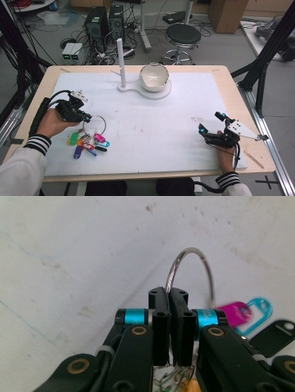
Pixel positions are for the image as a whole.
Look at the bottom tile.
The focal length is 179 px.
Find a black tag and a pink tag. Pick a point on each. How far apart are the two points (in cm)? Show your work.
Black tag: pixel (274, 336), depth ≈ 16.8 cm
Pink tag: pixel (235, 310), depth ≈ 17.3 cm
Difference across the image ≈ 4.2 cm
Depth difference = 17.3 - 16.8 = 0.5 cm
Total distance = √(difference across the image² + depth difference²) = √(4.2² + 0.5²) = 4.2 cm
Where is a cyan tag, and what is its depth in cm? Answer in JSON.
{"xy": [260, 312], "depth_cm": 17.3}
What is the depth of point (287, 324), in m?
0.171
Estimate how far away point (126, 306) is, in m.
0.174
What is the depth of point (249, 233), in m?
0.189
